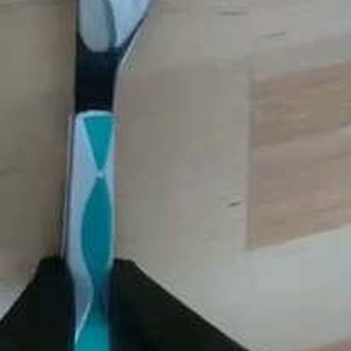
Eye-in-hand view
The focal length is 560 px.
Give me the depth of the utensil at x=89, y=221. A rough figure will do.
91 millimetres
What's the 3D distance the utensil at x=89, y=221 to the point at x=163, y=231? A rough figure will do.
15 millimetres
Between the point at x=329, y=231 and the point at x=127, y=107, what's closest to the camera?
the point at x=127, y=107
